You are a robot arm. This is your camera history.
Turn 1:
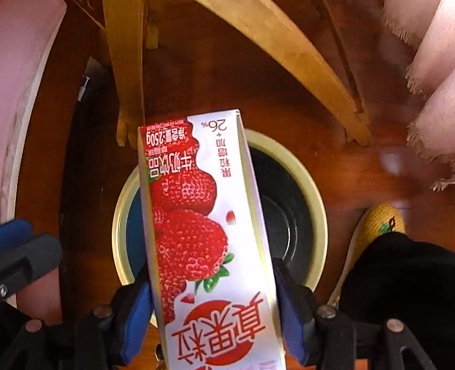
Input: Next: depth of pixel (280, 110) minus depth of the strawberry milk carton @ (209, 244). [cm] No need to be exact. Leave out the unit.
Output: 42
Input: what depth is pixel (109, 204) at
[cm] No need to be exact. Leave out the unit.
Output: 57
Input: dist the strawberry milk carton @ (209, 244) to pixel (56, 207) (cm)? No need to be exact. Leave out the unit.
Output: 47
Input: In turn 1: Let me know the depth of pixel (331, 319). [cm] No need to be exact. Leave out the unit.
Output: 7
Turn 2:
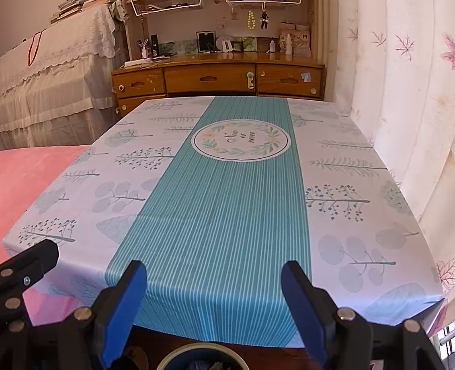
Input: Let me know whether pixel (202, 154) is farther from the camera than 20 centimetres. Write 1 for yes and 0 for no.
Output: 1
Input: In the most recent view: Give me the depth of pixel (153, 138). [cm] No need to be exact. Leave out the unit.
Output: 53
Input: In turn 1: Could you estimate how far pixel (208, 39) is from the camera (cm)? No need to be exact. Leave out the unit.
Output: 60
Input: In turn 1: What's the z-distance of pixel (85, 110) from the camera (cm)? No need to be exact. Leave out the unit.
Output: 65
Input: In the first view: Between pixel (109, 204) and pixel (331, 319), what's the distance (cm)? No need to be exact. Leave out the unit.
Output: 60
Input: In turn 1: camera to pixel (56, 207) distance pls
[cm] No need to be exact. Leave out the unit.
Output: 41
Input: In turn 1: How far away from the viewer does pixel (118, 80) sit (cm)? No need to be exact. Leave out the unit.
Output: 27
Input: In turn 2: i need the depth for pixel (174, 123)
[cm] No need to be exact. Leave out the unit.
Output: 59
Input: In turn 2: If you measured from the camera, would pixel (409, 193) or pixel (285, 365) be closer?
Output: pixel (409, 193)
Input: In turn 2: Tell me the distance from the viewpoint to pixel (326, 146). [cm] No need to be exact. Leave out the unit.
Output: 47
